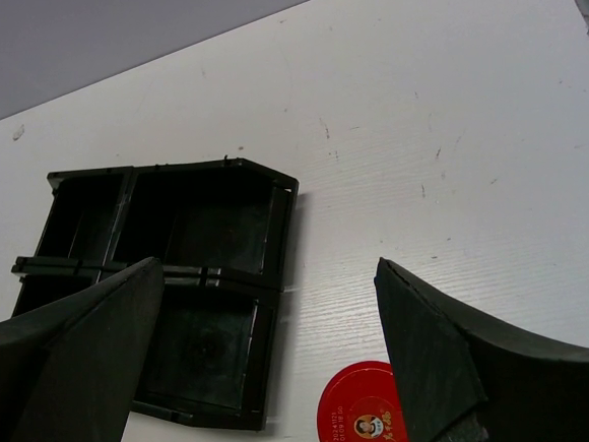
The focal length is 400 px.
Of the surface at 155,333 and the surface at 100,402, which has the smaller depth?
A: the surface at 100,402 B: the surface at 155,333
-> A: the surface at 100,402
What is the distance between the camera and the surface at 414,242?
A: 0.38 meters B: 0.18 meters C: 0.08 meters D: 0.04 meters
-> A: 0.38 meters
Of the surface at 91,418 and the surface at 467,154, which has the smaller depth?
A: the surface at 91,418 B: the surface at 467,154
-> A: the surface at 91,418
Now find how far the surface at 467,154 is from the surface at 100,402.
A: 0.09 meters B: 0.19 meters C: 0.05 meters D: 0.39 meters
-> D: 0.39 meters
Work out how far the surface at 353,234 is from the camera's viewpoint.
A: 0.41 meters B: 0.22 meters C: 0.12 meters D: 0.74 meters
-> A: 0.41 meters
I want to know how far the surface at 465,58 is from the camera.
A: 0.79 meters B: 0.44 meters
-> B: 0.44 meters
In three-dimensional space, how far apart are the surface at 155,333 and the surface at 353,234?
A: 0.51 meters B: 0.06 meters C: 0.12 meters D: 0.25 meters
-> D: 0.25 meters
